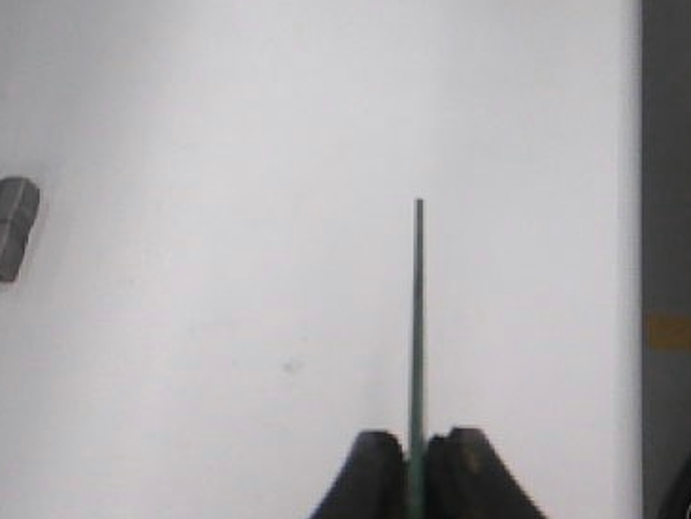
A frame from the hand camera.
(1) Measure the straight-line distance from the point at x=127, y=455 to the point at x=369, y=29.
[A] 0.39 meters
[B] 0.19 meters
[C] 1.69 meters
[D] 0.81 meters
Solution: B
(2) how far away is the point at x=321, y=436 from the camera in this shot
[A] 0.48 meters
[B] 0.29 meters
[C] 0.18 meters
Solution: B
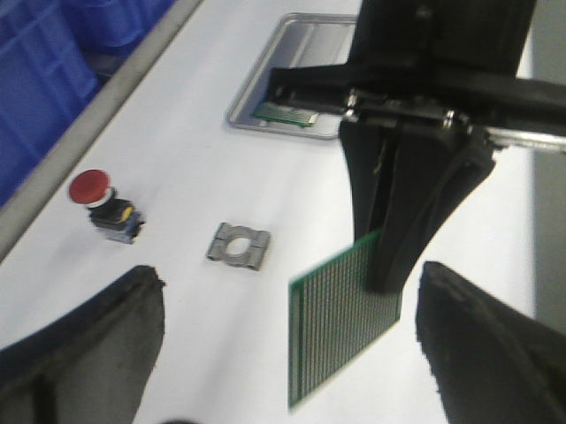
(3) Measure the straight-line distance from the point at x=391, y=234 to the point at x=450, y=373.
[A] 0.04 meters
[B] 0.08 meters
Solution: B
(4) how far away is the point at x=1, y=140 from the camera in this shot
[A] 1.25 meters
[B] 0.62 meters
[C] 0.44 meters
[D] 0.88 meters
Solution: C
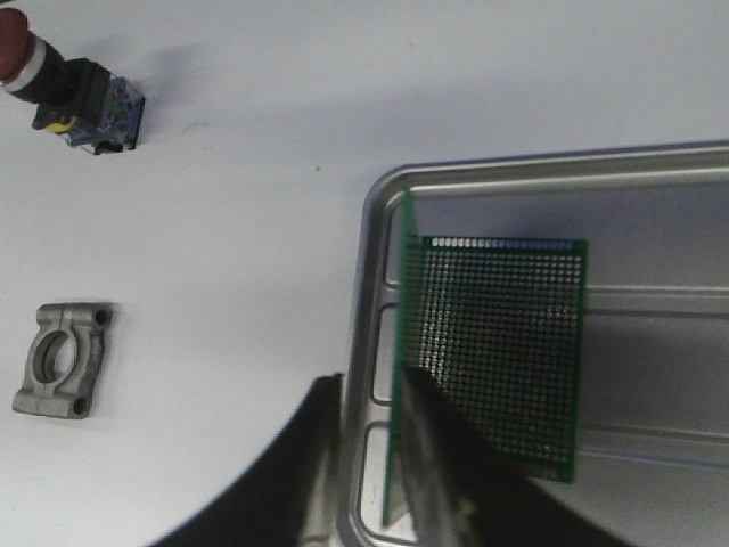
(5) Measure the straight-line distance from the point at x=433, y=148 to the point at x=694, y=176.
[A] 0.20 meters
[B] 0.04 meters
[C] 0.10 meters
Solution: C
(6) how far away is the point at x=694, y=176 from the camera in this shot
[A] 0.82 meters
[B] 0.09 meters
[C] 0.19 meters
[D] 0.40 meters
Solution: C
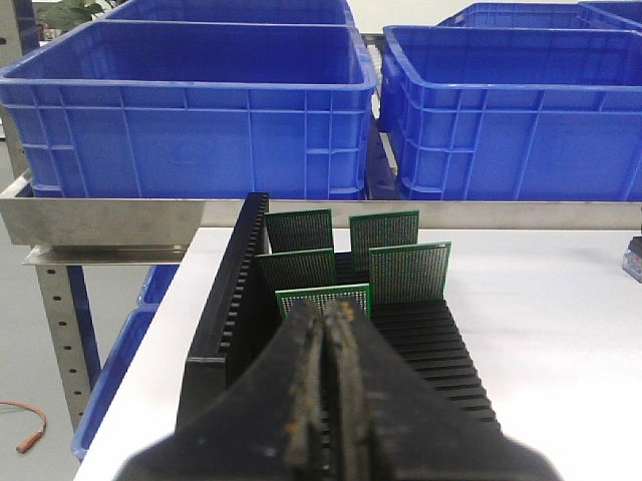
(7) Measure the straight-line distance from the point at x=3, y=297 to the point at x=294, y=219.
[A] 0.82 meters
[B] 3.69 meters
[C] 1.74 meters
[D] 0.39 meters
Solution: C
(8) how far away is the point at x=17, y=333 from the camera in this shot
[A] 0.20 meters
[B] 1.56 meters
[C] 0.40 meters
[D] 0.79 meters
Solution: B
